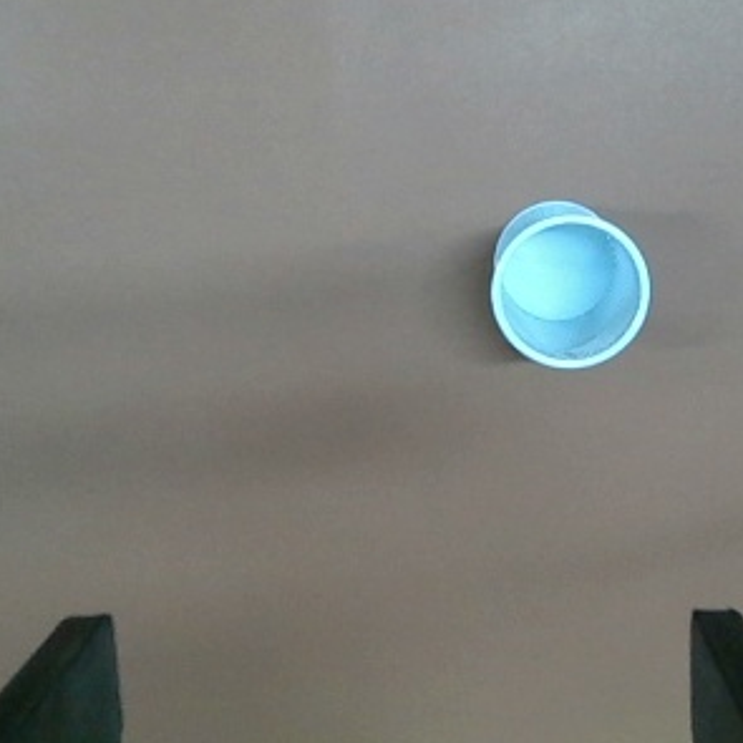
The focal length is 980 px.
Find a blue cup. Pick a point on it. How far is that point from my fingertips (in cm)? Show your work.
Where the fingertips would meet: pixel (405, 628), depth ≈ 16.4 cm
Blue cup: pixel (572, 288), depth ≈ 64.7 cm
Ahead = object depth - fingertip depth = 64.7 - 16.4 = 48.3 cm
Right of the fingertips ≈ 7.9 cm
Down from the fingertips ≈ -5.0 cm
Total distance = sqrt(ahead^2 + right^2 + down^2) = sqrt(48.3^2 + 7.9^2 + (-5.0)^2) = 49.2 cm
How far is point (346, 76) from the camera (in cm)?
63.5
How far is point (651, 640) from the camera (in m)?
0.697
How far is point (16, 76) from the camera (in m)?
0.637
